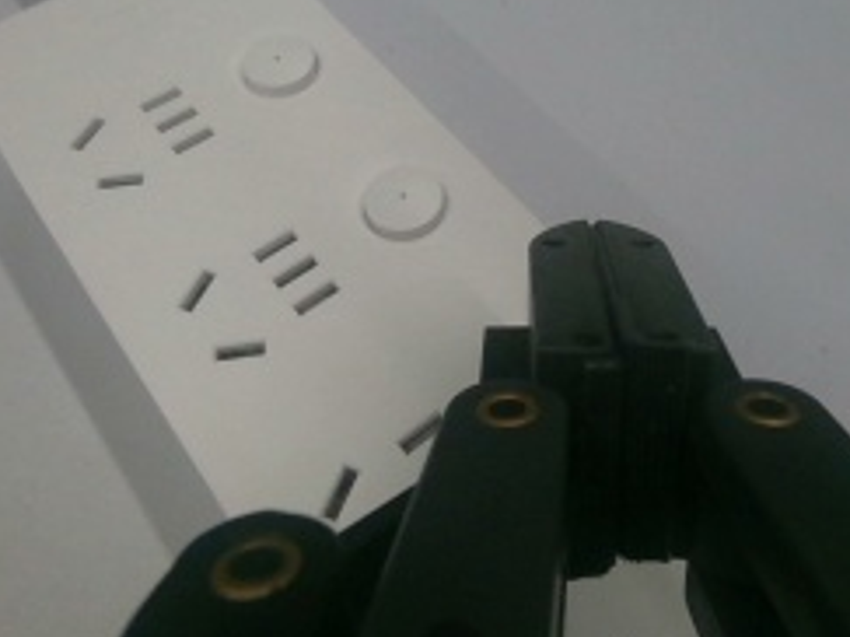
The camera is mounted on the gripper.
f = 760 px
depth of the white power strip @ x=260, y=239
Tell me briefly.
Around 13 centimetres.
Report the depth value at the round button @ x=404, y=201. Tell me briefly.
Close to 13 centimetres.
